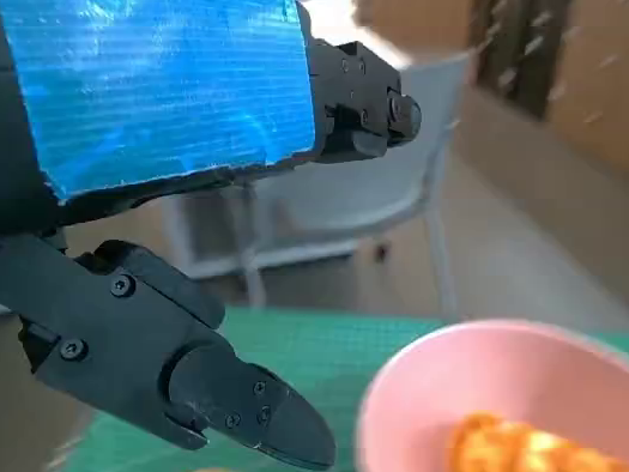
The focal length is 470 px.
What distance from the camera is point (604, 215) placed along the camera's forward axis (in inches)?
70.08

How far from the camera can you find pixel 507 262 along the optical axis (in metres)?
1.58

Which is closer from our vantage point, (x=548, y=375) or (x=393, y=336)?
(x=548, y=375)

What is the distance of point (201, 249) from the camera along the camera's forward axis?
158.3cm

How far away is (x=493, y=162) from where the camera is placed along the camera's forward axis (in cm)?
220.5

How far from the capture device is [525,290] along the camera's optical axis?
4.798ft

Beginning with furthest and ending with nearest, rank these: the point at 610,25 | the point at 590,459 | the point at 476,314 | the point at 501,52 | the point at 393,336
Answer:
1. the point at 501,52
2. the point at 610,25
3. the point at 476,314
4. the point at 393,336
5. the point at 590,459

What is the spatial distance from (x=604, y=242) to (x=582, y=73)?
2.845ft

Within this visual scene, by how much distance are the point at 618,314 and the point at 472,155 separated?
1.12 meters

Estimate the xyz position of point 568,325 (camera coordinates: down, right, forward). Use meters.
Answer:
(0.255, 0.726, 1.333)

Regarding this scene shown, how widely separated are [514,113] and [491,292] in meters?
1.66

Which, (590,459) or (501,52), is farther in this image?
(501,52)

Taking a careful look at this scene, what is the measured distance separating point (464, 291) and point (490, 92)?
6.095ft

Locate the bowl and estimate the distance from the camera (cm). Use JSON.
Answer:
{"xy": [531, 393], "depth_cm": 33.9}

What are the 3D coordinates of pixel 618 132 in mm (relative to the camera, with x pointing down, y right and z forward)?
(-425, 1248, 1916)

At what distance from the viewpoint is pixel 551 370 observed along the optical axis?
33.0 centimetres

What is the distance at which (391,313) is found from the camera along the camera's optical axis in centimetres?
144.2

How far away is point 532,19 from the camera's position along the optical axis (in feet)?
7.82
